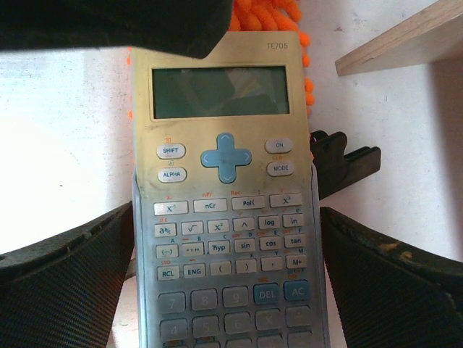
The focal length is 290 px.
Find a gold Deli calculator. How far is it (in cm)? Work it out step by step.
Position in the image: (230, 275)
Edges: (134, 195), (316, 188)
Apparent size = √((316 - 134)² + (195 - 188)²) = 182 px
Physical size ≈ 7.7 cm
Depth = focal length · physical size / apparent size = 290 · 7.7 / 182 = 12.3 cm
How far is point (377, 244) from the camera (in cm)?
9.3
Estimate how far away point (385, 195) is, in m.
0.214
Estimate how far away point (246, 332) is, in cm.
11.5
